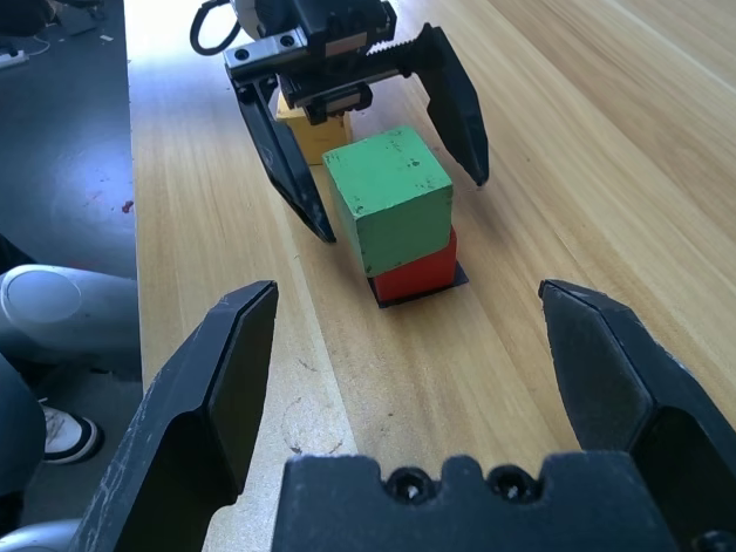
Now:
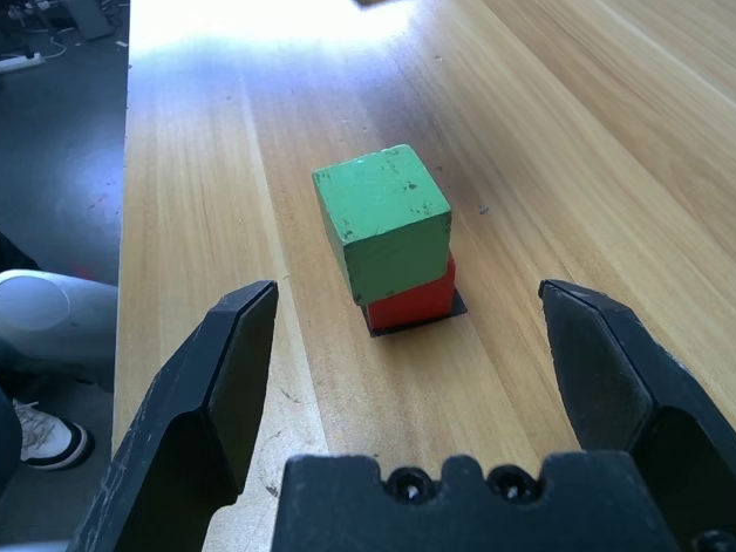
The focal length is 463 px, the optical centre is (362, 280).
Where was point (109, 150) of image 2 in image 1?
[102, 146]
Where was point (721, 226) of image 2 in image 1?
[703, 193]
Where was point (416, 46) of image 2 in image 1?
[408, 31]
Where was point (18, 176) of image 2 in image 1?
[10, 176]
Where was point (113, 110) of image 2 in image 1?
[104, 106]
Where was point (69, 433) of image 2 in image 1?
[79, 427]
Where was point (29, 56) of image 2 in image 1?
[13, 54]
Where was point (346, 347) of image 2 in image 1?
[357, 318]
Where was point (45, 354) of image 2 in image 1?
[60, 345]
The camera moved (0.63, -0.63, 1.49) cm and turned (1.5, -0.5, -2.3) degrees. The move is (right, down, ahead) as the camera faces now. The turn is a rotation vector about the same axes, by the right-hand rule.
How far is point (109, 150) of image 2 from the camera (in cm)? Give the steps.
Match in image 1: (102, 146)
Lens distortion: small
Without the rotation = (102, 146) rotated by (-1.5, 0.5, 2.3) degrees = (114, 150)
Shift in x = 114 − 109 = 5 px, too small to triangulate
Depth by eye ≈ 153.9 cm
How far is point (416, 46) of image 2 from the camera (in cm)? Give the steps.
Match in image 1: (408, 31)
Lens distortion: small
Without the rotation = (408, 31) rotated by (-1.5, 0.5, 2.3) degrees = (421, 48)
Shift in x = 421 − 416 = 5 px, too small to triangulate
Depth by eye ≈ 37.3 cm
